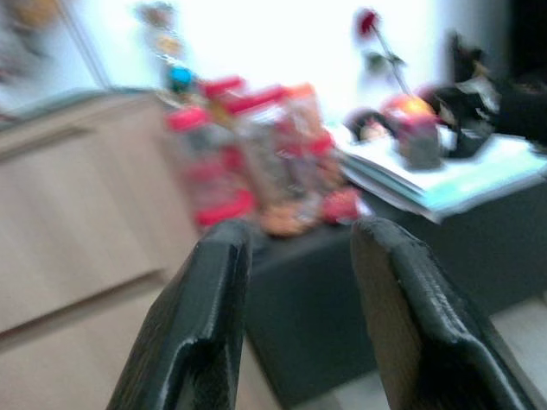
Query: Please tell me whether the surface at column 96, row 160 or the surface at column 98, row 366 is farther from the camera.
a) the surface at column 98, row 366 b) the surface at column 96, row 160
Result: a)
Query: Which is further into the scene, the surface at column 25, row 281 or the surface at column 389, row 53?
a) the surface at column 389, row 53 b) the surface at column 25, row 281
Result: a)
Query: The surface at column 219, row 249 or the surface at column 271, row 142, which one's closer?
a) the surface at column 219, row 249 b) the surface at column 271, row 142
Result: a)
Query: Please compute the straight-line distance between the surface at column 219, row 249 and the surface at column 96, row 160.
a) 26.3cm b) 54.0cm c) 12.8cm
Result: a)
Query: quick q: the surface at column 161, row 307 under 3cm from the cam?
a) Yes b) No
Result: b)
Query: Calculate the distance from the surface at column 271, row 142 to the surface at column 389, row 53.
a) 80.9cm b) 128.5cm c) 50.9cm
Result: c)
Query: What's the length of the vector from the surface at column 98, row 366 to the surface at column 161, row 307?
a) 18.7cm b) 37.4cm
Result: b)
